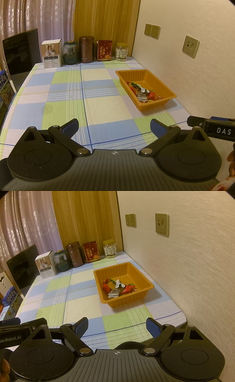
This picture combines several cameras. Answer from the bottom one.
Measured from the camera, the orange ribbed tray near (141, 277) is 490mm away.
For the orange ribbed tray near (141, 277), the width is 216mm.
